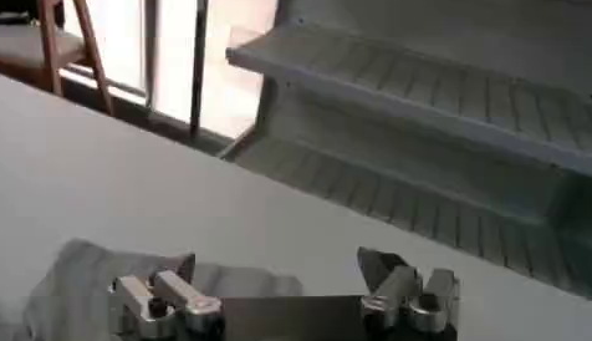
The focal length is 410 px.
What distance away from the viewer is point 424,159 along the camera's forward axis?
50.46 inches

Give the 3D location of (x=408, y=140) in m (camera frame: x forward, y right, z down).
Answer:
(1.273, 0.338, -0.092)

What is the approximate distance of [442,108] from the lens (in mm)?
867

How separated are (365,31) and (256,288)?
1.05 meters

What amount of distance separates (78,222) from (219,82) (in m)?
1.45

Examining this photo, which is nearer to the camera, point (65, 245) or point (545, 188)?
point (65, 245)

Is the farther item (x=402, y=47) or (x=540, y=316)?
(x=402, y=47)

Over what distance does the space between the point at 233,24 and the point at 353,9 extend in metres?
0.57

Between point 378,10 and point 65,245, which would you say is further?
point 378,10

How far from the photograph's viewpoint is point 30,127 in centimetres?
42.0

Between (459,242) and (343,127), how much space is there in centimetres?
48.3

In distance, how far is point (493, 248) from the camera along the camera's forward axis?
3.617 ft

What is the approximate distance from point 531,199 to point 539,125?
414 mm

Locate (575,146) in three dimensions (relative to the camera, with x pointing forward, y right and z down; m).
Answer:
(0.824, 0.536, -0.046)

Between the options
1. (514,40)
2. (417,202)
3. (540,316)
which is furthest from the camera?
(417,202)

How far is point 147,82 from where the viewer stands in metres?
1.85

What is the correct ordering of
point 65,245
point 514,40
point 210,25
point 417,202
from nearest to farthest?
point 65,245 < point 514,40 < point 417,202 < point 210,25

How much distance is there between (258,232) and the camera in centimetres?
34.8

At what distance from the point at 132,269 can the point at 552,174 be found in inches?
47.34

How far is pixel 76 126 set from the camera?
439mm

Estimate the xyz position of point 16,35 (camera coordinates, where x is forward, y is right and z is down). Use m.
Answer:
(1.514, -1.076, -0.520)

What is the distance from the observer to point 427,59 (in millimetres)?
1137

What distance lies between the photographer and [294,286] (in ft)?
1.00
